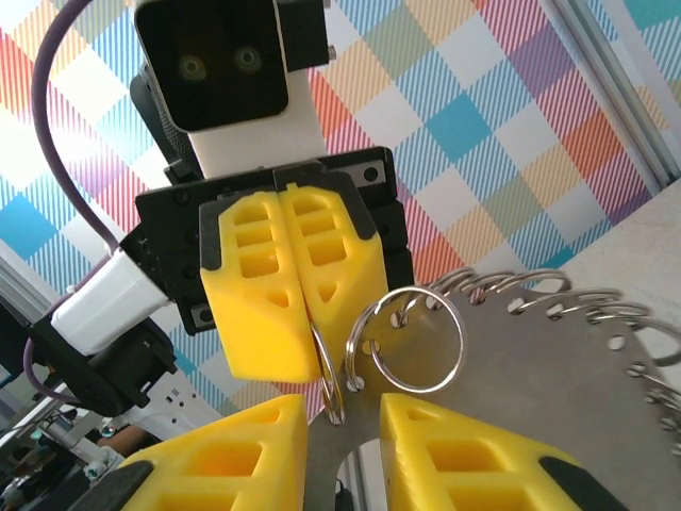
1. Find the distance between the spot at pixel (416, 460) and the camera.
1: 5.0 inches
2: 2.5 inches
2
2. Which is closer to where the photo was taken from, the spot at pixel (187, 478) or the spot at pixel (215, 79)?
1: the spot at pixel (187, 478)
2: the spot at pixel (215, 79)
1
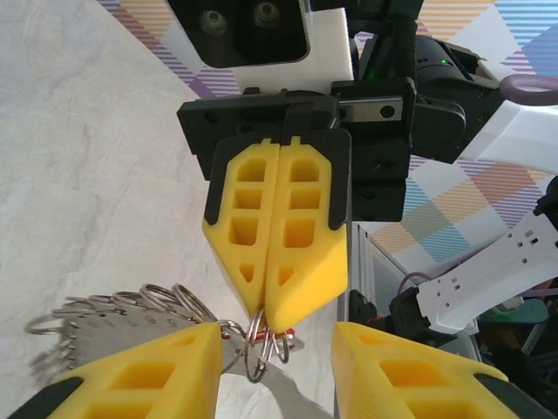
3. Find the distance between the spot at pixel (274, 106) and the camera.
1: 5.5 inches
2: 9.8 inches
1
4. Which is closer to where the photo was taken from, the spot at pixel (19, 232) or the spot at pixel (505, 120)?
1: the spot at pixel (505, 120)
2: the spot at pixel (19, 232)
1
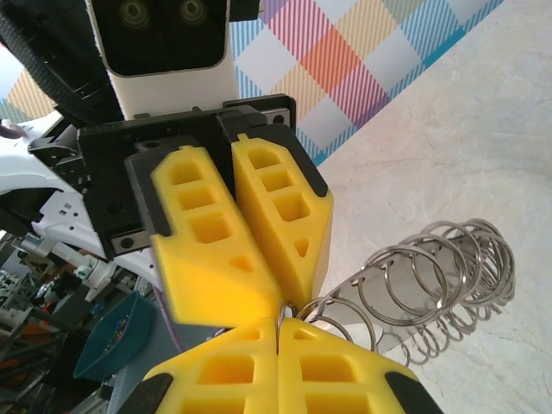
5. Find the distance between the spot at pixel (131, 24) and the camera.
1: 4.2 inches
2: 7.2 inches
1
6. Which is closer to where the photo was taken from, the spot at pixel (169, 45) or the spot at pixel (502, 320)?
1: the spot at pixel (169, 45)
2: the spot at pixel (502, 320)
1
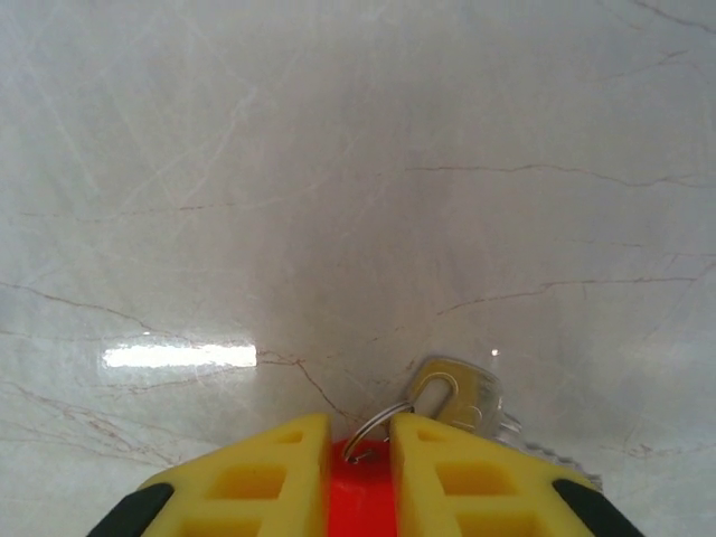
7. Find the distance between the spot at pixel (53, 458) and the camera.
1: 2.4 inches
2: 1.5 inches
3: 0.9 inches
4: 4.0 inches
4
